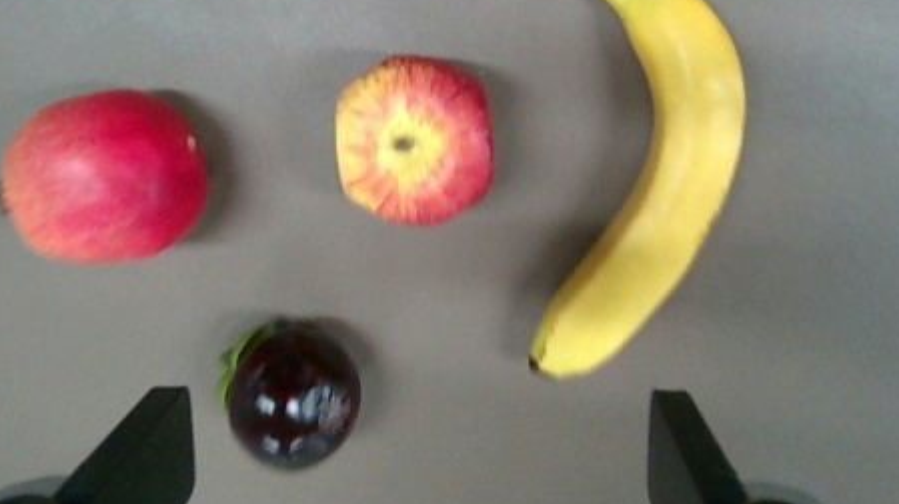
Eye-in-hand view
Prompt: how wide is the apple at (411, 125), more than 0.04m? Yes or no?
Response: yes

Prompt: Quick one: depth of the apple at (411, 125)?
Response: 0.301m

Prompt: distance from the apple at (411, 125) to the pinkish-red round fruit at (105, 181)?
Response: 0.121m

